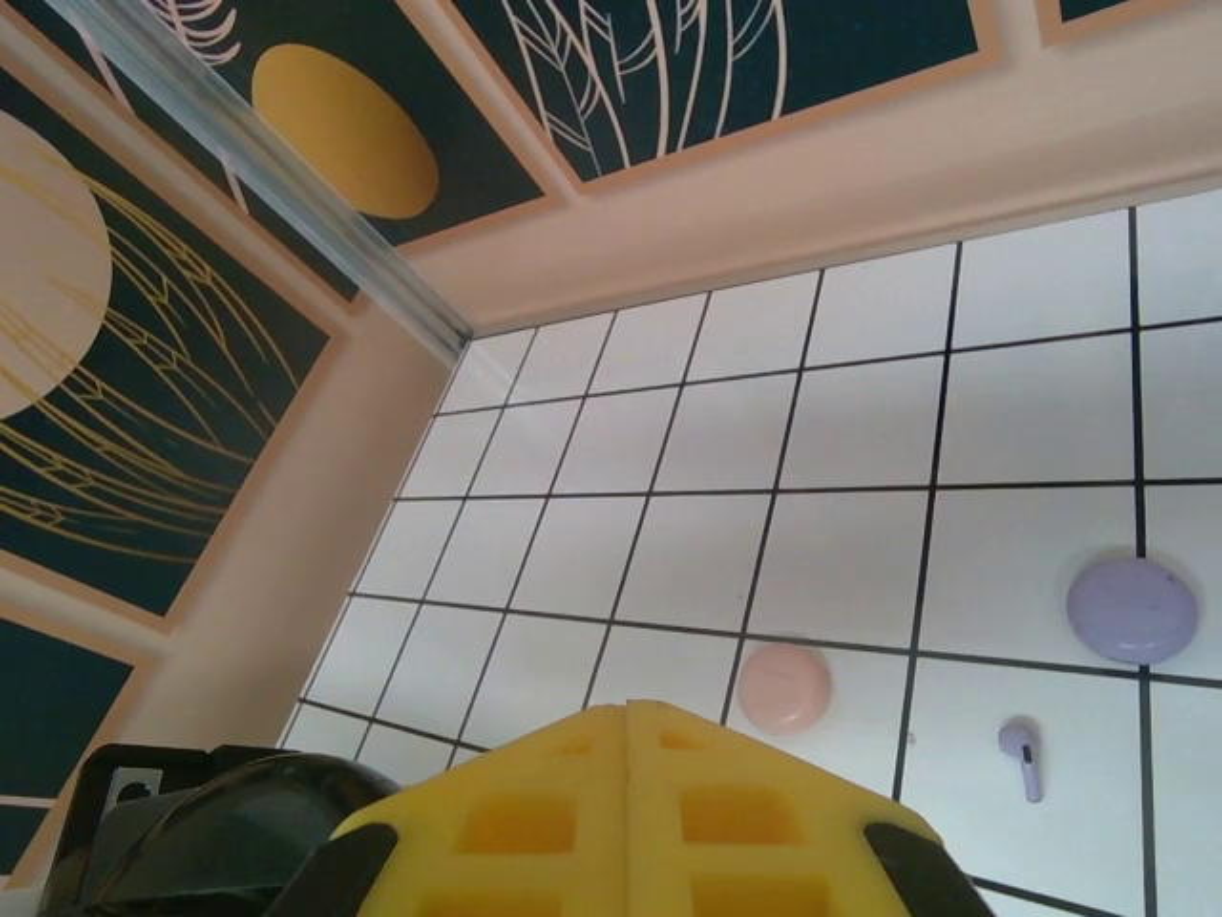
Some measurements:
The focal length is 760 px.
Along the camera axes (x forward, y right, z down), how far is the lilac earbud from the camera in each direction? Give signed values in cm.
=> (33.1, 18.4, 12.9)
